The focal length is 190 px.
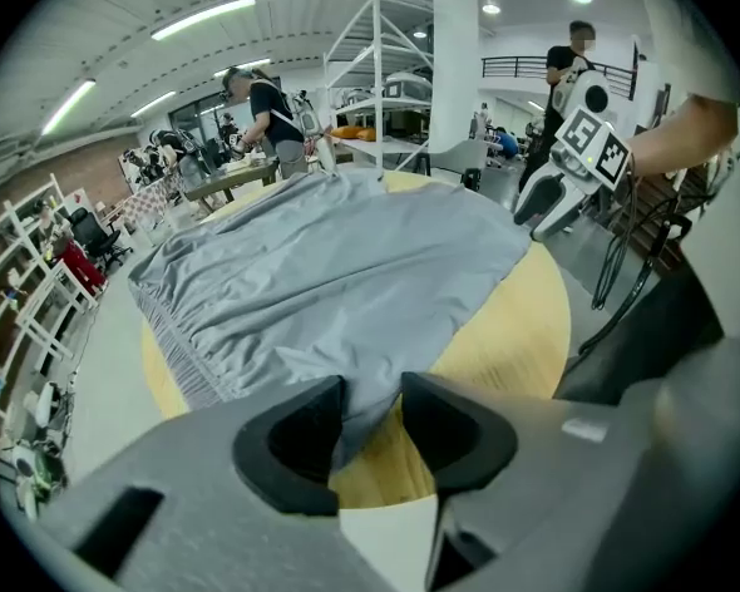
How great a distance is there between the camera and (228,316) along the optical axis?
0.135 metres

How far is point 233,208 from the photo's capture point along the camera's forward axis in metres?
0.310

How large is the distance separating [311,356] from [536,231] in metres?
0.330

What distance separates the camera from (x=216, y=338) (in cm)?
11.9

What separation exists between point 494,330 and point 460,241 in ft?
0.400

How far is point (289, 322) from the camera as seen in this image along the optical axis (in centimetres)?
13.8

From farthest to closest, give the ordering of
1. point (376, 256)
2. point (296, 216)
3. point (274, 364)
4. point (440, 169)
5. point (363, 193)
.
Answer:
1. point (440, 169)
2. point (363, 193)
3. point (296, 216)
4. point (376, 256)
5. point (274, 364)

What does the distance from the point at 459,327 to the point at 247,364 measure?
0.510ft

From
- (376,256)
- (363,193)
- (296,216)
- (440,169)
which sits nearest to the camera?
(376,256)

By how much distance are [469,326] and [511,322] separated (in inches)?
1.65

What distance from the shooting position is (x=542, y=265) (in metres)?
0.188

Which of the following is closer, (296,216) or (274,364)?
(274,364)

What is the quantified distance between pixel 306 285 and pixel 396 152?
172.1 cm

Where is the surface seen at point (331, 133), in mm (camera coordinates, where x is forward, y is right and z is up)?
(1953, -497, 2112)

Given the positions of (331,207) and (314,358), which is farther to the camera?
(331,207)

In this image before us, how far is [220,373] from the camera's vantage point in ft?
0.343

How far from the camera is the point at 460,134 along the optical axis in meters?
1.114

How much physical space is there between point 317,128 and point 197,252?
56.66 inches

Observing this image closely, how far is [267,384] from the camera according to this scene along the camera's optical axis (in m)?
0.116

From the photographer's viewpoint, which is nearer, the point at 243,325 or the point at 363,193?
the point at 243,325

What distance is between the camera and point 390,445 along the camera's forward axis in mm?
91

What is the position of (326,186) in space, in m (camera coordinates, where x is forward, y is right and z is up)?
(0.347, -0.089, 0.225)

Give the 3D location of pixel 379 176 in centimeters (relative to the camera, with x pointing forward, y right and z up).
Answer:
(39.2, 2.3, 27.8)
